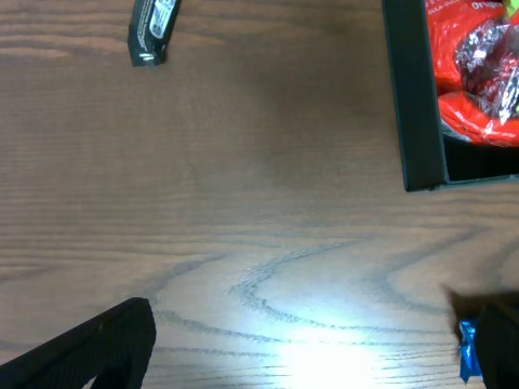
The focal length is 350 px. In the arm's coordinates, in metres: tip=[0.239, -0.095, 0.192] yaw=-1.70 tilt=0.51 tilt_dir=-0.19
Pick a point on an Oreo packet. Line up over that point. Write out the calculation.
Oreo packet: pixel (151, 23)
Where the gripper would land: (302, 248)
Gap right in the image: about -0.123 m
Gap up in the image: about 0.181 m
Image right, in the arm's axes = (cos(yaw), sin(yaw)) = (cos(-1.70), sin(-1.70)) = (-0.129, -0.992)
Image up, in the arm's axes = (-sin(yaw), cos(yaw)) = (0.992, -0.129)
Move = gap right * image right + gap up * image up = -0.123 * (-0.129, -0.992) + 0.181 * (0.992, -0.129) = (0.195, 0.099) m
Goal = tip + move = (0.239, -0.095) + (0.195, 0.099) = (0.434, 0.004) m
Distance to move = sqrt(0.195^2 + 0.099^2) = 0.219 m
Lined up to begin with (within 0.02 m)? 0.219 >= 0.02, so no
